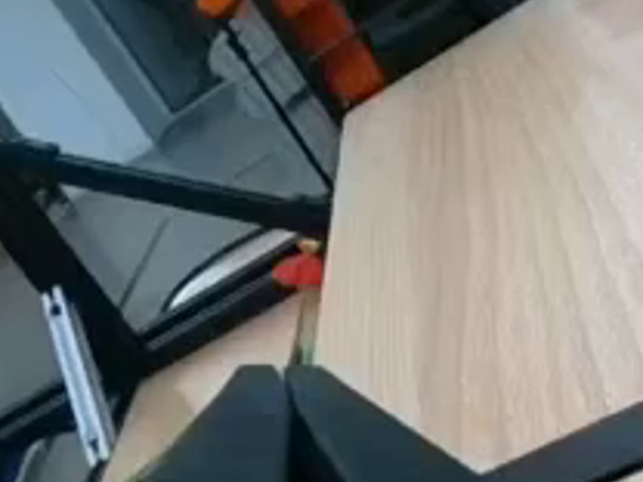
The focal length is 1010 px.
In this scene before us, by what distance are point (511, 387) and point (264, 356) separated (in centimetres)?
51.9

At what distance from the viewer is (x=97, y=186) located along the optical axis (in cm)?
79.0

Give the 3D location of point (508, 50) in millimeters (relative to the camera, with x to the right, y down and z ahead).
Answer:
(79, -83, 450)

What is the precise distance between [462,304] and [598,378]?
0.066 m

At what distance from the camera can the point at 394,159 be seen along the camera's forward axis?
0.407 metres

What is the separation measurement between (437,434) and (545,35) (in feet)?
0.840

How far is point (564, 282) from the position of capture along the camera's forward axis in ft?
0.805

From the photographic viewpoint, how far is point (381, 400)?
0.249 meters

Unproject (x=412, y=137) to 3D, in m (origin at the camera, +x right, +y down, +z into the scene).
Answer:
(0.036, -0.043, 0.422)

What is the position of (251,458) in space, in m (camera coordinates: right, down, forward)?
(-0.006, 0.017, 0.080)

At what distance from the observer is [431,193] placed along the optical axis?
353 millimetres

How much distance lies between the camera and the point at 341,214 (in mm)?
390

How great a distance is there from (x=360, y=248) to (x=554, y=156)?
71 mm

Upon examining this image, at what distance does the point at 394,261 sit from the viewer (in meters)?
0.318

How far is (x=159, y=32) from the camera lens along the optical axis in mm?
4499

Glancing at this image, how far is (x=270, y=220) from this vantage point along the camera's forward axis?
0.795 m
